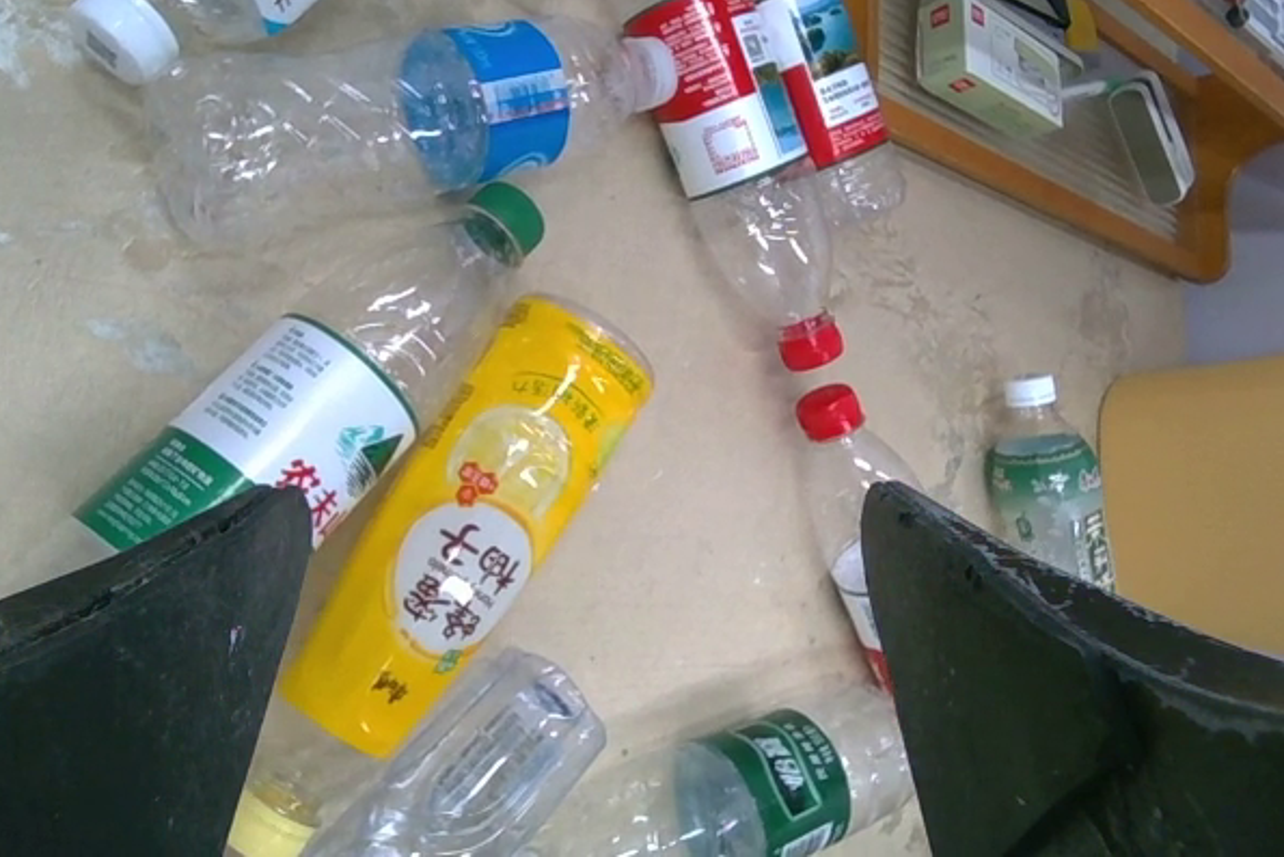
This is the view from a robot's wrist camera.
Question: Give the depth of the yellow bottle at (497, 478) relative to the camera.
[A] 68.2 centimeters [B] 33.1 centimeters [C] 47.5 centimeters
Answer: [B] 33.1 centimeters

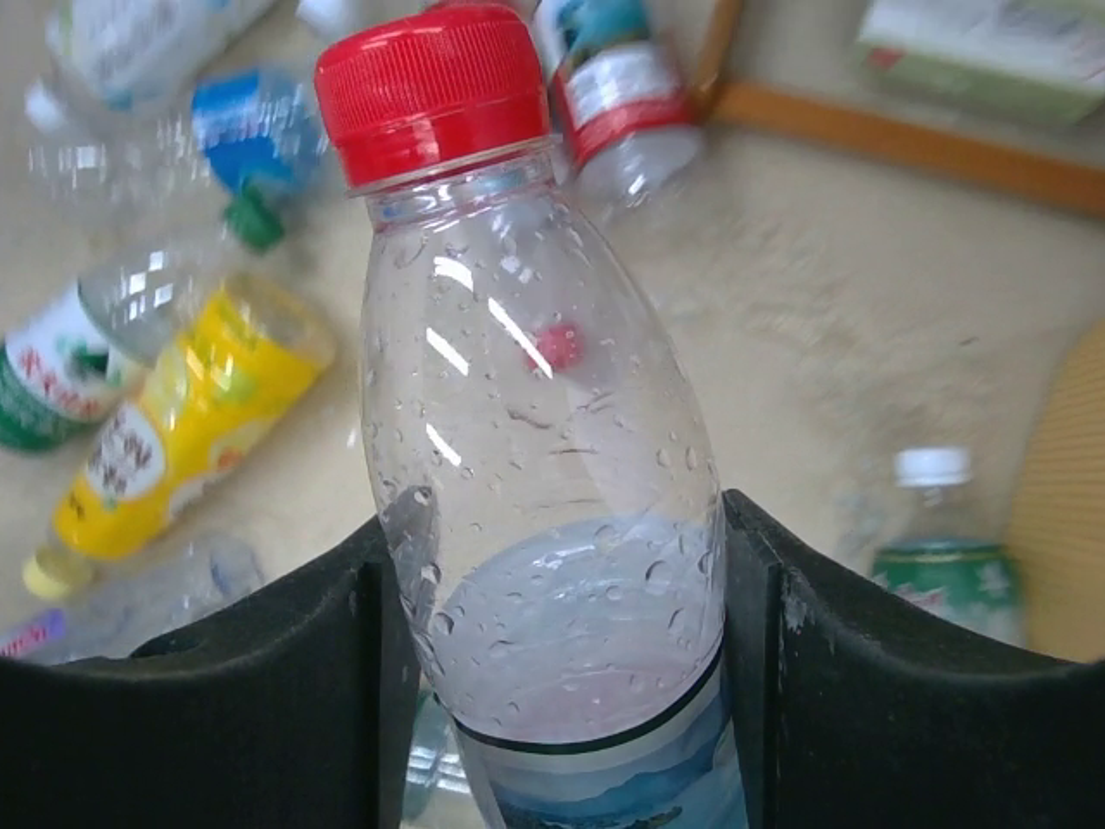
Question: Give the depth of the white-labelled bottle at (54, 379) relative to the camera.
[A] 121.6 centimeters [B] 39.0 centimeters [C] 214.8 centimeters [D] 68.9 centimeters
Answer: [B] 39.0 centimeters

